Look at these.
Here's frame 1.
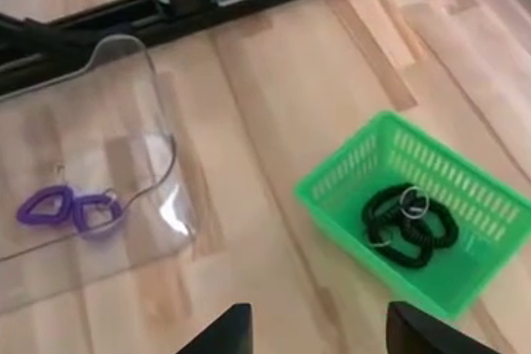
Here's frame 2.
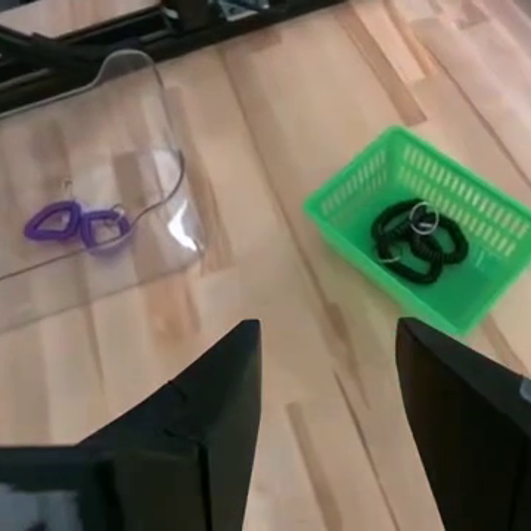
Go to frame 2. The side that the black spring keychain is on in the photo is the right.
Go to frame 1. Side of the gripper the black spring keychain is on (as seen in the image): right
